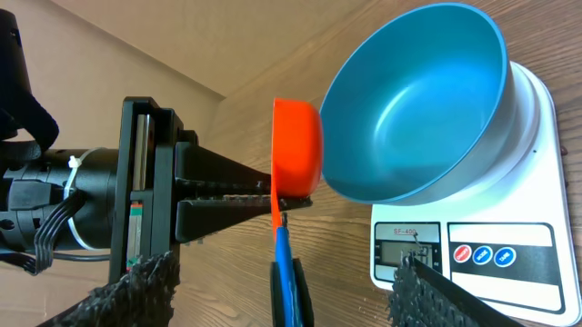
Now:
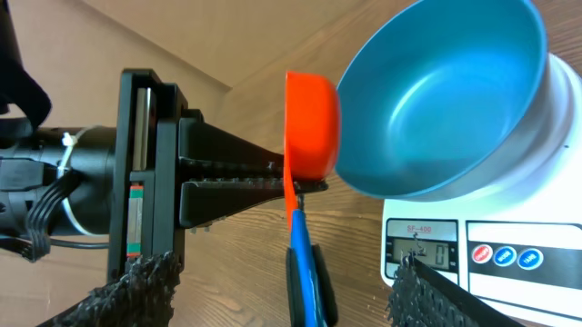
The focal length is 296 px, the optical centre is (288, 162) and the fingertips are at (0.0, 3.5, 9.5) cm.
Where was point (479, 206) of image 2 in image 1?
[459, 208]
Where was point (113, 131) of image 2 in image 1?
[114, 153]
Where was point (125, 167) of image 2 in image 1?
[125, 187]
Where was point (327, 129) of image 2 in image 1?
[311, 151]
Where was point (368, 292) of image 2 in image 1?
[359, 293]
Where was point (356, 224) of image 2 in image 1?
[346, 229]
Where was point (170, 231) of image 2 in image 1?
[166, 245]
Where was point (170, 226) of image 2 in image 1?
[166, 241]
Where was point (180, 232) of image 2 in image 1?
[176, 247]
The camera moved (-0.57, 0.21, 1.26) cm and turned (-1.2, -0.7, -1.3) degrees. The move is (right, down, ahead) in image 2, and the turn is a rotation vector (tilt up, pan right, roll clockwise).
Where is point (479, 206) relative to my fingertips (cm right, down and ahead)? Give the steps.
Same point in image 1: (459, 208)
Lens distortion: small
Corrected for the turn = (459, 208) rotated by (1.2, 0.7, 1.3) degrees = (462, 206)
Disparity in x = 462 - 479 = -17 px
Pixels from centre = 462 - 288 = 174 px
Depth = (focal length × move right - pixels from centre × move ahead) / disparity = (296 × (-0.57) - 174 × 1.26) / (-17) = (-168.72 - 219.24) / (-17) = -387.96 / (-17) = 22.8 cm
Right of the camera ≈ 14.9 cm
Down from the camera ≈ 3.5 cm
Offset = (right, down, depth) - fingertips = (14.9, 3.5, 22.8) - (0.0, 3.5, 9.5) = (14.9, 0.0, 13.3) cm
Between the fingers? no
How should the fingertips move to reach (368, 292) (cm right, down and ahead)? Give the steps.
Same point in image 1: (359, 293)
Lens distortion: small
Corrected for the turn = (359, 293) rotated by (1.2, 0.7, 1.3) degrees = (359, 288)
Disparity in x = 359 - 368 = -9 px, too small to triangulate
Depth by eye ≈ 30.2 cm
Right of the camera = (x - centre x) × depth / focal length = (368 - 288) × 30.2 / 296 = 8.2 cm
Down from the camera = (y - centre y) × depth / focal length = (292 - 162) × 30.2 / 296 = 13.3 cm
Offset = (right, down, depth) - fingertips = (8.2, 13.3, 30.2) - (0.0, 3.5, 9.5) = (8.2, 9.8, 20.7) cm
Between the fingers? no
